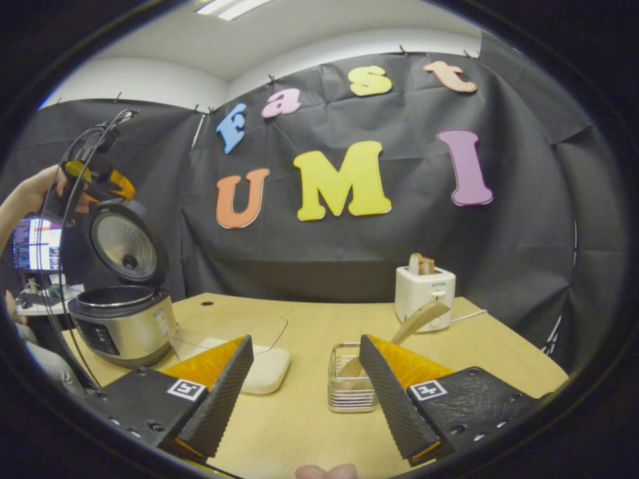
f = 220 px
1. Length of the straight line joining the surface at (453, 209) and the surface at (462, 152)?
Roughly 9.8 in.
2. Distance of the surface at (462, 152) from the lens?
Approximately 23.6 in.
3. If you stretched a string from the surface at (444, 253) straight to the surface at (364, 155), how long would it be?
Just about 19.2 in.
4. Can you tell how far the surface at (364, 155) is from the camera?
Around 30.0 in.
